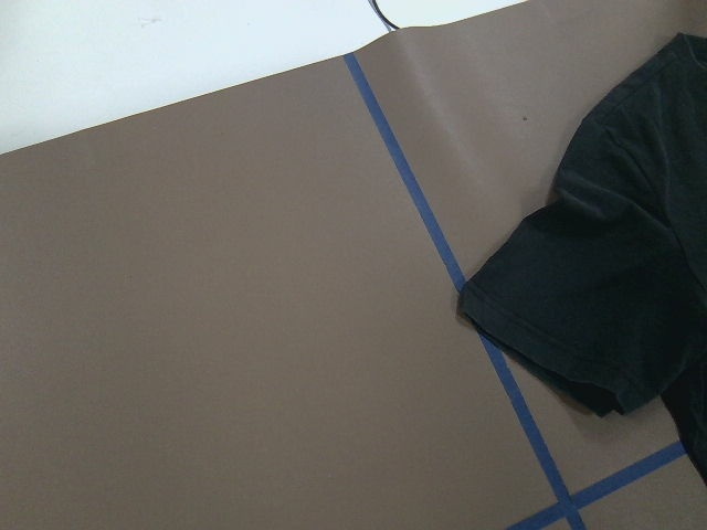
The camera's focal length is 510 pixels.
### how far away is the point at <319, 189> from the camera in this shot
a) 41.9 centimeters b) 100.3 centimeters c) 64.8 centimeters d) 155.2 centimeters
a) 41.9 centimeters

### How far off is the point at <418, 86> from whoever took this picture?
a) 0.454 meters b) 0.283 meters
a) 0.454 meters

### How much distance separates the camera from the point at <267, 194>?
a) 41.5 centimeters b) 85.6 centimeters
a) 41.5 centimeters

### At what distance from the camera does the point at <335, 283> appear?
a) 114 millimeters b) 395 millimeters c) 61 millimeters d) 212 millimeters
b) 395 millimeters

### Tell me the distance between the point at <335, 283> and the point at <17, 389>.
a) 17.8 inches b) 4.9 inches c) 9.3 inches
c) 9.3 inches

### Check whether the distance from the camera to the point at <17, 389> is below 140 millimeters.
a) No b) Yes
a) No

